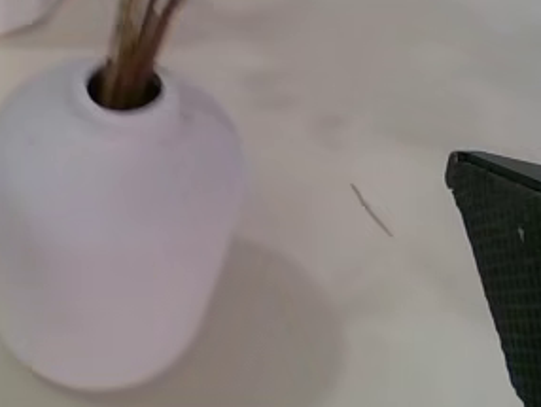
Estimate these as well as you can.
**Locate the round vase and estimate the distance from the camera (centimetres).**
(110, 222), 17 cm

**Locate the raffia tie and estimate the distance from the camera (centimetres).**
The camera can't see the raffia tie from here.

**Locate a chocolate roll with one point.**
I can't find the chocolate roll in this picture.

